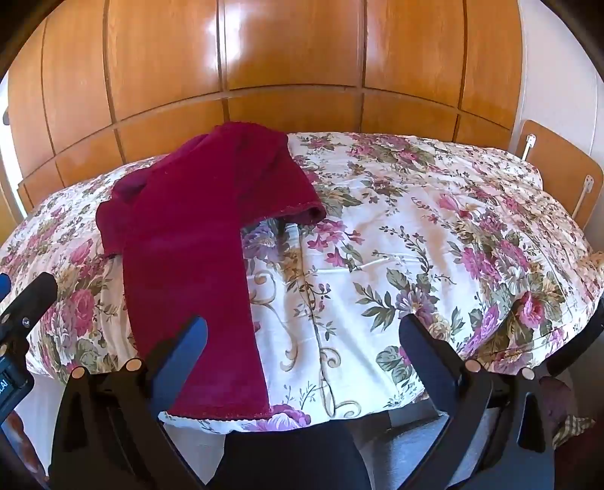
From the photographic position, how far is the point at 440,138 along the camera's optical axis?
2.124 ft

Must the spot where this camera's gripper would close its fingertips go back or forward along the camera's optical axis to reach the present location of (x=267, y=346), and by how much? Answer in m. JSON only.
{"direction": "forward", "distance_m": 0.034}

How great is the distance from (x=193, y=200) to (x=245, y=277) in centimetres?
11.9

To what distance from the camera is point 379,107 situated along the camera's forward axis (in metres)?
0.58

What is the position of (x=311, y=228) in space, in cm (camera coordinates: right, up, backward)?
(1.1, 2.5, -25.4)

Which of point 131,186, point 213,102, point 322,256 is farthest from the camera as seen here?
point 213,102

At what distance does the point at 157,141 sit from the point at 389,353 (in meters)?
0.78

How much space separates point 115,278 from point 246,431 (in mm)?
208

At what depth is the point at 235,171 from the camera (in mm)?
301

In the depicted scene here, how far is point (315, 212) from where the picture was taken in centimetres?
25.8

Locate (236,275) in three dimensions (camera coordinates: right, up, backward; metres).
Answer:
(-0.053, -0.019, -0.185)

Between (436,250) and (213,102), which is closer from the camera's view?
(436,250)

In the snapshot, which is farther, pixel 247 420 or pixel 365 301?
pixel 365 301

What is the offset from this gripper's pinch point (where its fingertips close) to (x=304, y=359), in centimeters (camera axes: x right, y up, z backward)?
(0.1, -4.4, -3.2)

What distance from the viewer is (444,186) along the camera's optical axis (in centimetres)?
36.2

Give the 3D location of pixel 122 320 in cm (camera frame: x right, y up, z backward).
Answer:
(-17.0, -6.6, -16.5)

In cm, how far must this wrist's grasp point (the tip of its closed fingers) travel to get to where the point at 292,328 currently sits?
5.6

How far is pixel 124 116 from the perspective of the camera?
1.547 ft

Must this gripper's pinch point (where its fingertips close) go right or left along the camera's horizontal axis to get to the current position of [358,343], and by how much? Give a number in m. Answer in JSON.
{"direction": "right", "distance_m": 0.043}

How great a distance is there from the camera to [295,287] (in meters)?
0.21

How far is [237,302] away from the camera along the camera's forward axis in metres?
0.17

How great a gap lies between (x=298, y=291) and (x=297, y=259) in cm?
3.7

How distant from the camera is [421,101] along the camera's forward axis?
21.93 inches

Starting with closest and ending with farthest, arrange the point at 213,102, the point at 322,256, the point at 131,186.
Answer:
the point at 322,256 → the point at 131,186 → the point at 213,102

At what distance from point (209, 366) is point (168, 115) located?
2.269ft

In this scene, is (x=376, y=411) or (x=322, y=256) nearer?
(x=376, y=411)

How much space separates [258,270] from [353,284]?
8.5 cm
